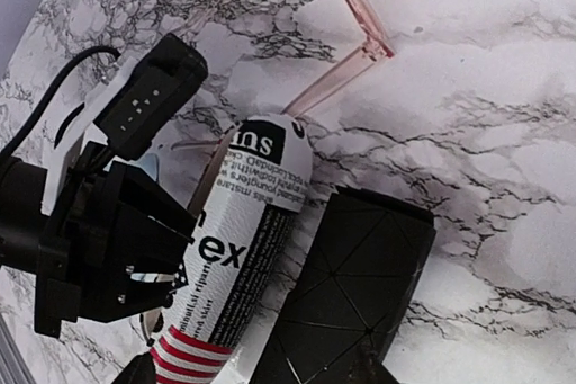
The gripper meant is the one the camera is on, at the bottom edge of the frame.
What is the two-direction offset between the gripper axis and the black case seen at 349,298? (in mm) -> Move the gripper 43 millimeters to the right and 31 millimeters down.
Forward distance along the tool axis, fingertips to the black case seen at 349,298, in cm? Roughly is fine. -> Roughly 6 centimeters.
